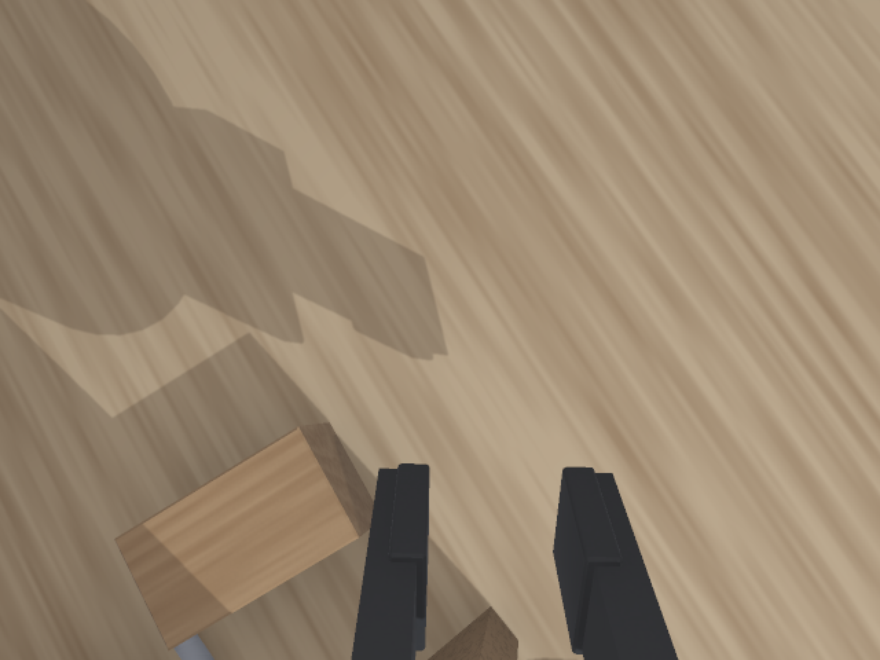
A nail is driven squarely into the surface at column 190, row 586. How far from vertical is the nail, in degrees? roughly 0°
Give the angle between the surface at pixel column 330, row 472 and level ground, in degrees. roughly 89°
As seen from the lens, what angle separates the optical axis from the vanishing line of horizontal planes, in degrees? roughly 80°
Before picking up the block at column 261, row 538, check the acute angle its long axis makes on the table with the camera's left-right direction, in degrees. roughly 31°
